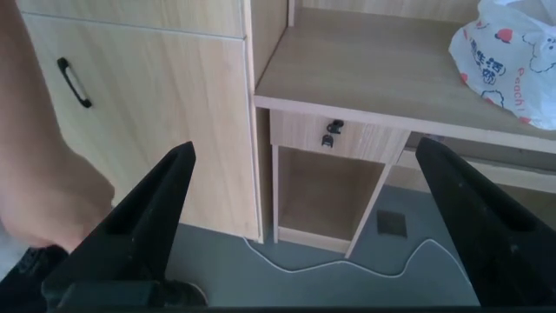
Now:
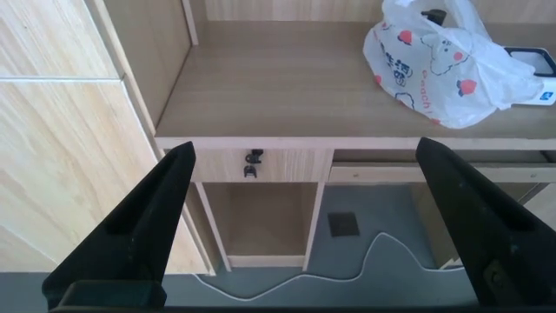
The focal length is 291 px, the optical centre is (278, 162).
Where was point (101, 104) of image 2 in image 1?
[220, 60]
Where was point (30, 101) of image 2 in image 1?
[168, 50]
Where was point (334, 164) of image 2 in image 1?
[405, 148]
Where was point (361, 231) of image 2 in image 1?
[409, 234]
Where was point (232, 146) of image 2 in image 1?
[318, 113]
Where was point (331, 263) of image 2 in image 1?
[373, 257]
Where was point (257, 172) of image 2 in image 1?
[334, 143]
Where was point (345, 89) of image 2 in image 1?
[429, 81]
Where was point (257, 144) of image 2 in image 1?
[341, 115]
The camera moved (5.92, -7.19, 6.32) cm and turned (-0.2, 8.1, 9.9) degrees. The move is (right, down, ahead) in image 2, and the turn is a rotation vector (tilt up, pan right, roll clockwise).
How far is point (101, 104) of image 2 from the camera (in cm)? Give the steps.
Match in image 1: (220, 60)
Lens distortion: small
Corrected for the turn = (220, 60) rotated by (0.2, -8.1, -9.9) degrees = (158, 70)
Parallax in x = 158 − 101 = 57 px
Pixels from centre = 158 − 278 = -120 px
Depth = (focal length × move right − pixels from centre × move ahead) / parallax = (291 × 5.92 − (-120) × 6.32) / 57 = (1722.72 − (-758.4)) / 57 = 2481.12 / 57 = 43.5 cm
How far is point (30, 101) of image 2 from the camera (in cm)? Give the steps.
Match in image 1: (168, 50)
Lens distortion: small
Corrected for the turn = (168, 50) rotated by (0.2, -8.1, -9.9) degrees = (98, 66)
Parallax in x = 98 − 30 = 68 px
Pixels from centre = 98 − 278 = -180 px
Depth = (focal length × move right − pixels from centre × move ahead) / parallax = (291 × 5.92 − (-180) × 6.32) / 68 = (1722.72 − (-1137.6)) / 68 = 2860.32 / 68 = 42.1 cm
